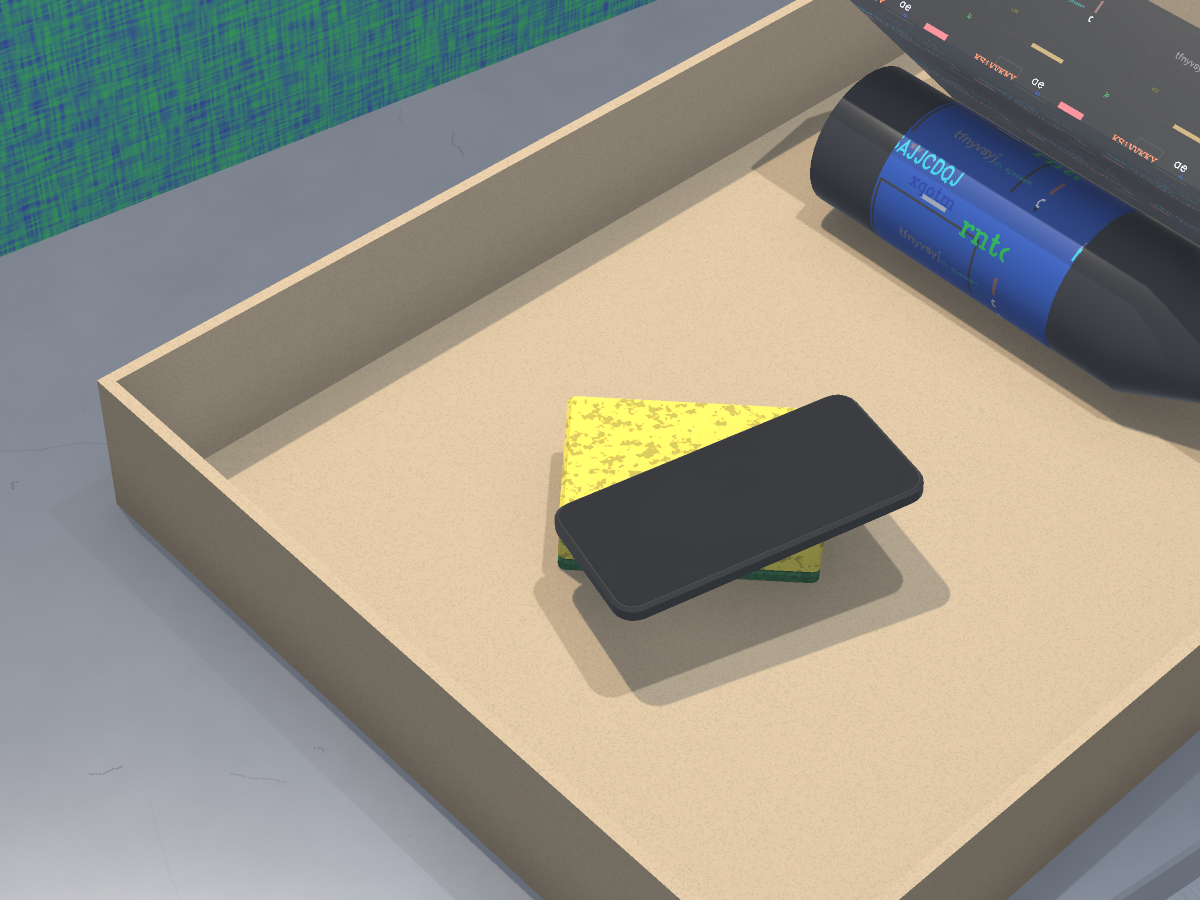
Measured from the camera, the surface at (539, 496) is 105.9 cm away.
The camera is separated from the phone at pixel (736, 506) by 98.9 cm.
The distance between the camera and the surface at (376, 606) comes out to 101.0 cm.
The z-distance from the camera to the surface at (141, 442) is 99.5 cm.
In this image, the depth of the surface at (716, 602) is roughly 101.8 cm.
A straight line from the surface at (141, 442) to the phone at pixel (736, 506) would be 25.0 cm long.
